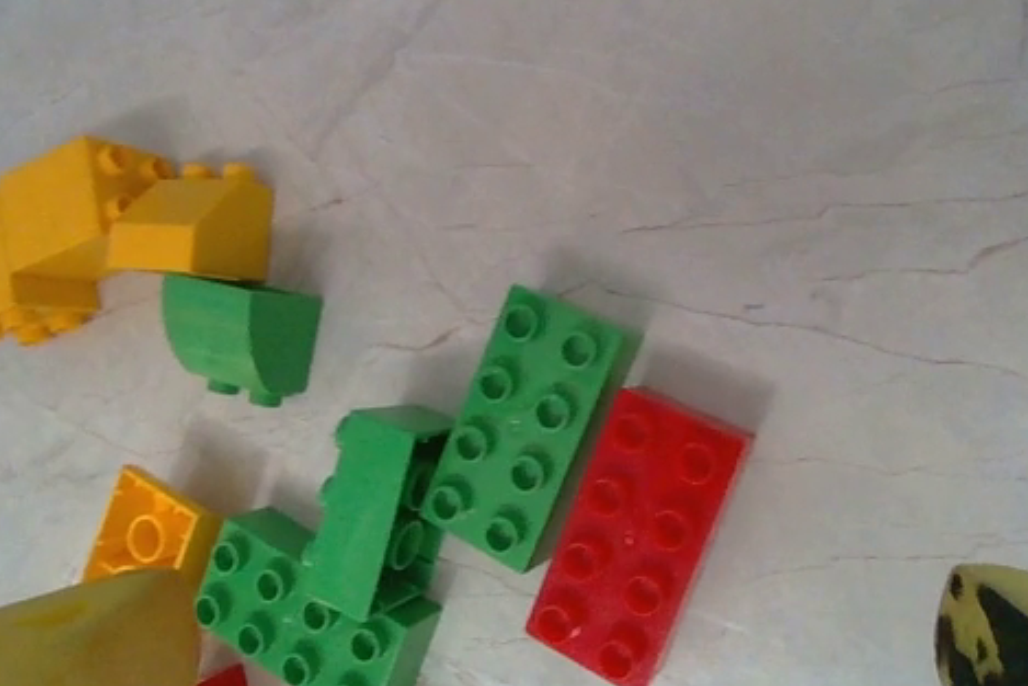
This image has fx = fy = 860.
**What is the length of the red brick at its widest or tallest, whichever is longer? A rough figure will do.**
~6 cm.

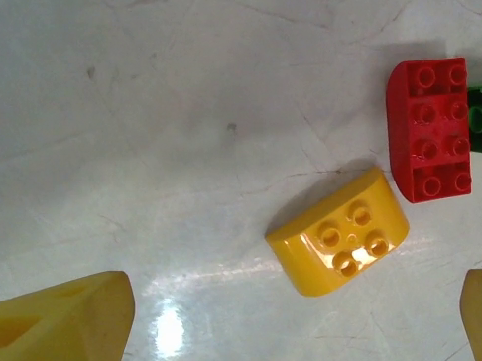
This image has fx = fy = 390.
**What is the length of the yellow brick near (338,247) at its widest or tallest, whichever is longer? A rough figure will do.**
~6 cm.

